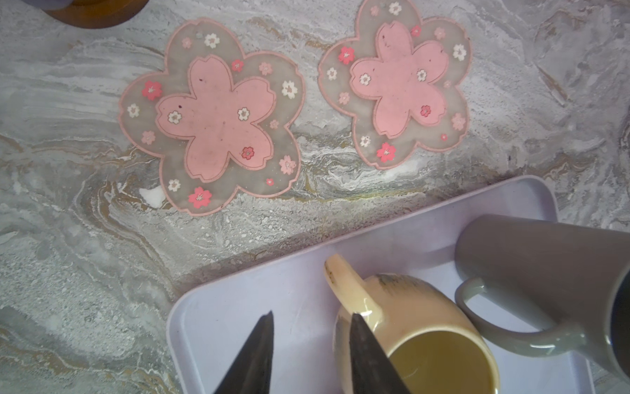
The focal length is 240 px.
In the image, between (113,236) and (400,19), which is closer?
(113,236)

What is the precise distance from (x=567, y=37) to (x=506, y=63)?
0.078 metres

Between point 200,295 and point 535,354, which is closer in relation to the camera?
point 535,354

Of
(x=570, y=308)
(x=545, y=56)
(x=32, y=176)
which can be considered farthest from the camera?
(x=545, y=56)

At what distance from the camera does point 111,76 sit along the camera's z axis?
7.50 inches

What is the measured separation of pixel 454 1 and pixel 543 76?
0.121 m

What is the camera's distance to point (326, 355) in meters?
0.227

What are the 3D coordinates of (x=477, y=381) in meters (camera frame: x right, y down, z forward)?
(0.104, 0.111, 0.157)

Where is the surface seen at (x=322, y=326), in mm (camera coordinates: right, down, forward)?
(7, 114, 225)

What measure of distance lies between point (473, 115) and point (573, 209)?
0.154 metres

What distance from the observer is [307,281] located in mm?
220

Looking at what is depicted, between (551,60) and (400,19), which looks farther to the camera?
(551,60)

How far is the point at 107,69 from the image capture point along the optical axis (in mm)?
190

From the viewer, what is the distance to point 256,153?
0.209 metres

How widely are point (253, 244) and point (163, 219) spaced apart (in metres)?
0.079

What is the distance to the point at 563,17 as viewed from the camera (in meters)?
0.247

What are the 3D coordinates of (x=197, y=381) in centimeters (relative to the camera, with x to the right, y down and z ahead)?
(-10.3, 15.1, 21.0)

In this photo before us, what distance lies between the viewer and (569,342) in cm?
13.9

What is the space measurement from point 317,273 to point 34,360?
0.242 metres

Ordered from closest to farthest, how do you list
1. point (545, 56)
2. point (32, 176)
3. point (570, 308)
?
point (570, 308) → point (32, 176) → point (545, 56)

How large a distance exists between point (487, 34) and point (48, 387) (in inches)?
19.58

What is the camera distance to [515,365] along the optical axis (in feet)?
0.846

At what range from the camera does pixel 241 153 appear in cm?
20.7
